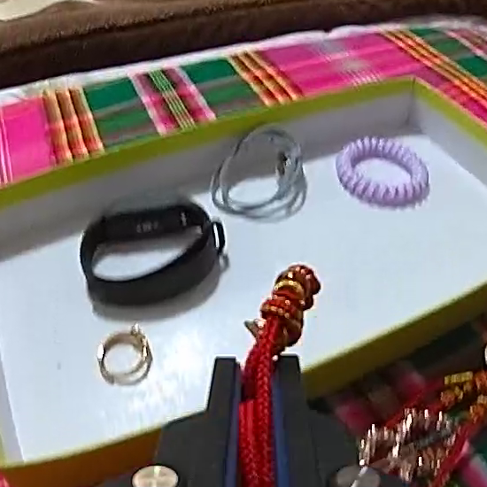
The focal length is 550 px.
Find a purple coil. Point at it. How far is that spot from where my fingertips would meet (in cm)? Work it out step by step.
Where the fingertips would meet: pixel (251, 374), depth: about 13.1 cm
Purple coil: pixel (366, 189), depth: about 28.7 cm
Forward = object depth - fingertip depth = 28.7 - 13.1 = 15.6 cm
Right of the fingertips: about 6.1 cm
Down from the fingertips: about -5.8 cm
Total distance = sqrt(forward^2 + right^2 + down^2) = sqrt(15.6^2 + 6.1^2 + (-5.8)^2) = 17.7 cm
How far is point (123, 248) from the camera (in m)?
0.26
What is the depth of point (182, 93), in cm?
37.2
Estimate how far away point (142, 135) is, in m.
0.34
